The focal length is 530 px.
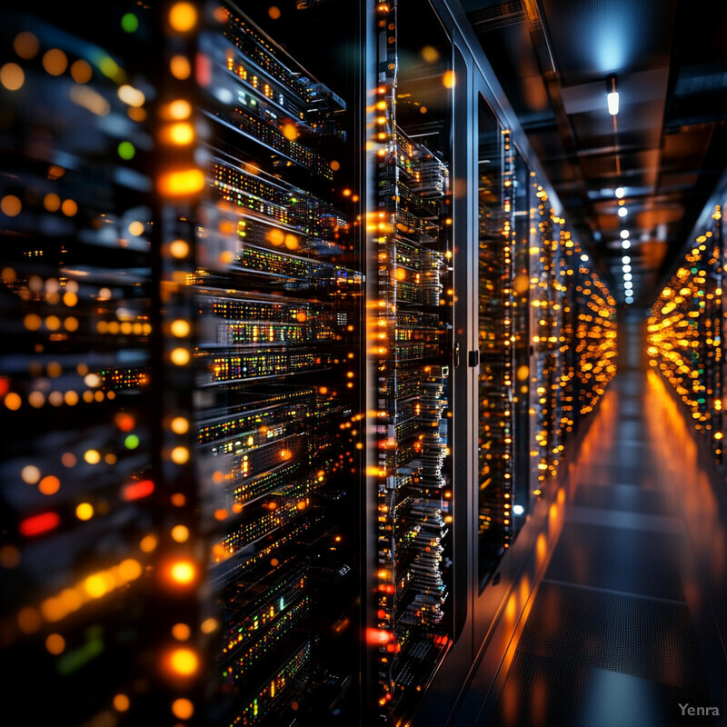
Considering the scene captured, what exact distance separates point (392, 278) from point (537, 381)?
2.76m

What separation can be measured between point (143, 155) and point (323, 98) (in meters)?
0.52

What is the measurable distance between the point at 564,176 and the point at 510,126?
235 centimetres

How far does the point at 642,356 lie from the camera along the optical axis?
2108 cm

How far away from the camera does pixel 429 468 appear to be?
1.75 metres

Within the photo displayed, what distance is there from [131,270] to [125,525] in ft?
1.29

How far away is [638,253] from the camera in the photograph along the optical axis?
9992 millimetres

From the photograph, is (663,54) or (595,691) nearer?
(595,691)

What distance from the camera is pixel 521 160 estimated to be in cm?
325

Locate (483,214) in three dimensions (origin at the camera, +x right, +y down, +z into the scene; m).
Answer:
(0.61, -0.76, 2.67)

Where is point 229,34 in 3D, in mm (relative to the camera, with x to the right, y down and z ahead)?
(-245, -600, 960)

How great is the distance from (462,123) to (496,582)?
202cm

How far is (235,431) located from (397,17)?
4.32 feet

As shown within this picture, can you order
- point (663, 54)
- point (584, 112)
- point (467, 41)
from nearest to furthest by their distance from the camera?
point (467, 41)
point (663, 54)
point (584, 112)

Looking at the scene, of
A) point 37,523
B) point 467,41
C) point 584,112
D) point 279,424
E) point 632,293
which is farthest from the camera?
point 632,293

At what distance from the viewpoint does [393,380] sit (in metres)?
1.25

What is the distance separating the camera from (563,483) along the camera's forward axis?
190 inches

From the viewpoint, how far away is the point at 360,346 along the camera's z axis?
47.3 inches

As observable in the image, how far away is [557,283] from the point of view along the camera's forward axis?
14.9 feet

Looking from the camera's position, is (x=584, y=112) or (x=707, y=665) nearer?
(x=707, y=665)

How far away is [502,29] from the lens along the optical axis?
7.55 ft

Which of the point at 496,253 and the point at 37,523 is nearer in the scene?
the point at 37,523

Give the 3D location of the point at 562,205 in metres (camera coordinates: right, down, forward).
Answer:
(2.22, -1.76, 5.86)
